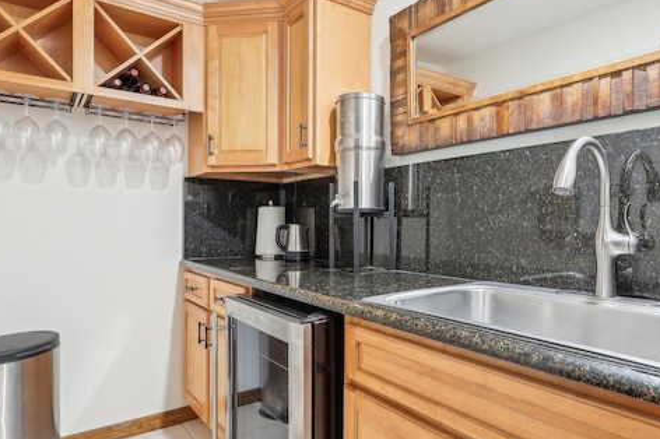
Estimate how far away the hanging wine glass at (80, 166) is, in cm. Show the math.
Opposite edges: (78, 145), (78, 187)
Real span ≈ 21.5 cm
Span in pixels = 187 − 145 = 42 px
Focal length ≈ 440 px
Depth = focal length × real span ÷ span in pixels = 440 × 21.5 ÷ 42 = 225.2 cm
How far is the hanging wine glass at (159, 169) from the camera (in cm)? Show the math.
Opposite edges: (160, 148), (159, 190)
Real span ≈ 23.4 cm
Span in pixels = √((160 − 159)² + (190 − 148)²) = 42 px
Depth = focal length × real span ÷ span in pixels = 440 × 23.4 ÷ 42 = 245.1 cm
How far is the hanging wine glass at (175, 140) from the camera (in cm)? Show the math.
Opposite edges: (171, 126), (183, 160)
Real span ≈ 18.6 cm
Span in pixels = √((183 − 171)² + (160 − 126)²) = 36 px
Depth = focal length × real span ÷ span in pixels = 440 × 18.6 ÷ 36 = 227.3 cm
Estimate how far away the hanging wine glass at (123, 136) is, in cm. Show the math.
Opposite edges: (128, 114), (117, 157)
Real span ≈ 21.8 cm
Span in pixels = √((128 − 117)² + (157 − 114)²) = 44 px
Depth = focal length × real span ÷ span in pixels = 440 × 21.8 ÷ 44 = 218.0 cm
